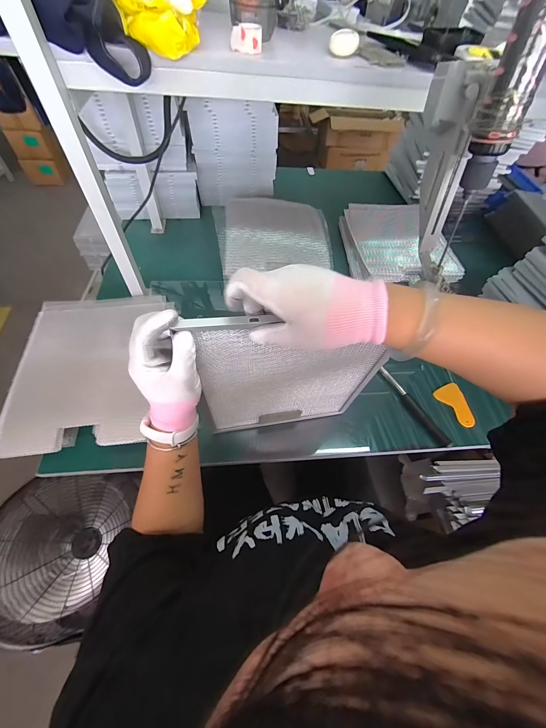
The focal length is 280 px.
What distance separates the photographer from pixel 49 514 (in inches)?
32.01

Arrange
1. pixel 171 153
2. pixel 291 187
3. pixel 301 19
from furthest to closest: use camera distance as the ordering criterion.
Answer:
pixel 291 187 → pixel 171 153 → pixel 301 19

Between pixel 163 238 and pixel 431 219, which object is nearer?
pixel 431 219

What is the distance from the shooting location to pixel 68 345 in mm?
601

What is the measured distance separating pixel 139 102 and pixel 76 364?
2.153 ft

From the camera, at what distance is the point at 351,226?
2.984 feet

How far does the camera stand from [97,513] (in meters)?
0.88

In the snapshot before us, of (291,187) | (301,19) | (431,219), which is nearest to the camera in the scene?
(431,219)

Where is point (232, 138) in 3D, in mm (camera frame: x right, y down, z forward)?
(-120, -671, 839)

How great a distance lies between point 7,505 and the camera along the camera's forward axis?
77.4 centimetres

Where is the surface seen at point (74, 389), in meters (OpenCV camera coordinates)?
(-0.400, 0.051, 0.568)

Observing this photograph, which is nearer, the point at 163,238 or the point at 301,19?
the point at 301,19

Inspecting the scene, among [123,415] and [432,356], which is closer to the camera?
[432,356]

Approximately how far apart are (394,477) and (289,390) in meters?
0.94

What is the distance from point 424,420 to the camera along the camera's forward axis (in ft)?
2.00

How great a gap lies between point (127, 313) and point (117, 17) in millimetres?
458

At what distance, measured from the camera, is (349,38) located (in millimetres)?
430

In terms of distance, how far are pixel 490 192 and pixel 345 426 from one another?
1.06m

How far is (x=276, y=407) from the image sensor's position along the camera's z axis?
1.770 ft

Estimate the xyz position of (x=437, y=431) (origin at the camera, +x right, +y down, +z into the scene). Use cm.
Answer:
(34.7, 14.4, 59.7)

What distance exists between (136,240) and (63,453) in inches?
26.16

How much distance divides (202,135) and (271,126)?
20.2 centimetres

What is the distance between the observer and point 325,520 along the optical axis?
349 mm
